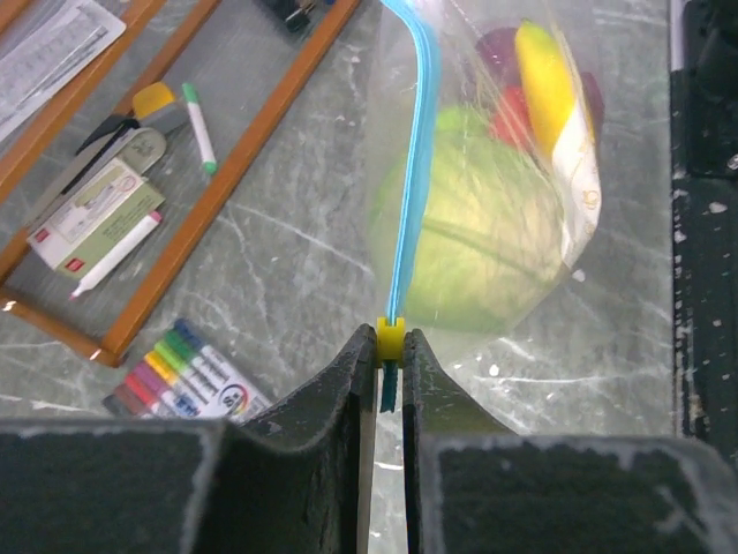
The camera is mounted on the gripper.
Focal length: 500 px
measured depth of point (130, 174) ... 481 millimeters
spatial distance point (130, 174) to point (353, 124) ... 216 millimeters
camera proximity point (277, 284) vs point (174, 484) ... Point (174, 484)
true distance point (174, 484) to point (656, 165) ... 479 millimeters
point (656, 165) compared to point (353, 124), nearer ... Point (656, 165)
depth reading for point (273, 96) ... 523 millimeters
